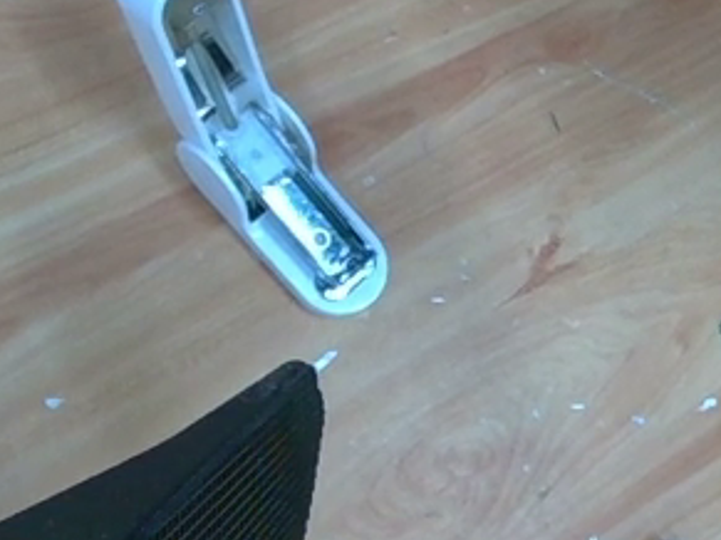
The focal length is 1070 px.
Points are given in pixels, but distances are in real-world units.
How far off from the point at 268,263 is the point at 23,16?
92 millimetres

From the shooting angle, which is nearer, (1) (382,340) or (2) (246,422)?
(2) (246,422)

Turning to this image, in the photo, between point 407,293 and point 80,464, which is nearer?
point 80,464

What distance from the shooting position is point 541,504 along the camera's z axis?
0.315 metres

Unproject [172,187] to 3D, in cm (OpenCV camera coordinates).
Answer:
(-5.0, -2.3, 30.4)

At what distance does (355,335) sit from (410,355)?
0.017 m

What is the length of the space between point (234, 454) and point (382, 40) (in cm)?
23.1

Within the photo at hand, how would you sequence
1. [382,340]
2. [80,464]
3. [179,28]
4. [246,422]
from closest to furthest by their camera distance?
[246,422] < [179,28] < [80,464] < [382,340]

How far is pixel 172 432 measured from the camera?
29.4 centimetres

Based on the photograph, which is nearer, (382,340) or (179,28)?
(179,28)

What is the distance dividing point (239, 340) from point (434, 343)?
2.20 inches

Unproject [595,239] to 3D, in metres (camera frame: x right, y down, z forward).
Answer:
(0.075, -0.010, 0.332)

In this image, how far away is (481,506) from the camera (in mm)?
310

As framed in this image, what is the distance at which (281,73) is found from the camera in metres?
0.316

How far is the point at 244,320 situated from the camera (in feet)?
0.993

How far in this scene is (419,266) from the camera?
31.7 centimetres

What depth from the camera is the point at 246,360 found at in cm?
30.1

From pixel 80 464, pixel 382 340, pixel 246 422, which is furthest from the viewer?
pixel 382 340

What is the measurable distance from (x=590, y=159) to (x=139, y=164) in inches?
5.38

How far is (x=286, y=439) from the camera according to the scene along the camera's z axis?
13.1 centimetres

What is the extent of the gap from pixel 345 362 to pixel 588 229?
88 mm

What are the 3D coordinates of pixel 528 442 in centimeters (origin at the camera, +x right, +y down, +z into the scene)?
(5.1, 5.1, 31.7)

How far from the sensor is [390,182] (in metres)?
0.318
